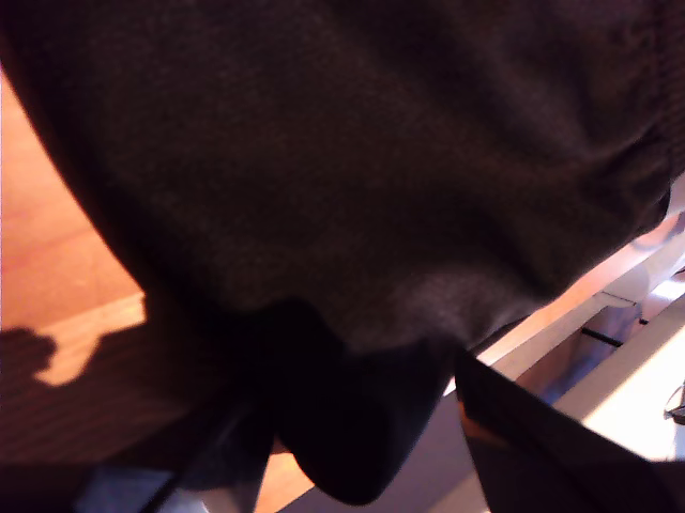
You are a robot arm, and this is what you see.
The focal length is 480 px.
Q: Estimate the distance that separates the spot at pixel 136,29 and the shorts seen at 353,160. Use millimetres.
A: Best guess: 52 millimetres.
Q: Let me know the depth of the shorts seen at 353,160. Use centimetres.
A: 11.8 centimetres.
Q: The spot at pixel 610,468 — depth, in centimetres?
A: It's about 6.7 centimetres away.
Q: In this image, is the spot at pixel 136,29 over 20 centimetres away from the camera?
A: No
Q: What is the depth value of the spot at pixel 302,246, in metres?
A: 0.112 metres.
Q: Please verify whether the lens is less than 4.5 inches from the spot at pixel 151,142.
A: Yes
